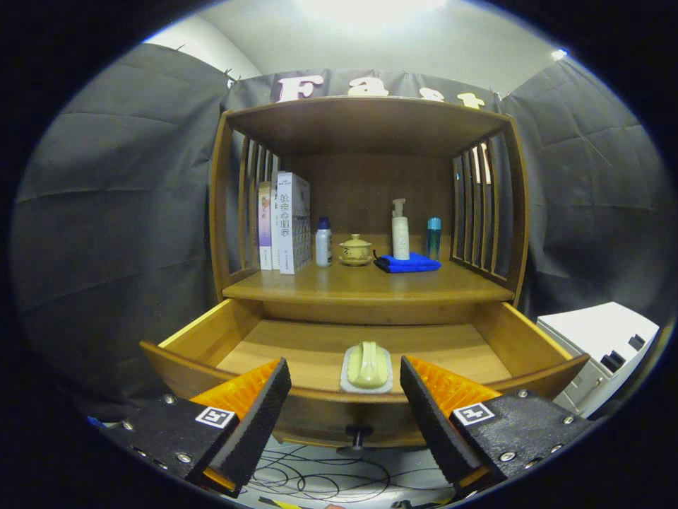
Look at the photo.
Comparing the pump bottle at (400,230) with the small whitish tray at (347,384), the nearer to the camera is the small whitish tray.
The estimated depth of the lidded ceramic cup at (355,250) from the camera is 56.7 centimeters.
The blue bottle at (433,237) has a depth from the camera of 57.1 centimeters.
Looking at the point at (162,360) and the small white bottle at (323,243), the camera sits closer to the point at (162,360).
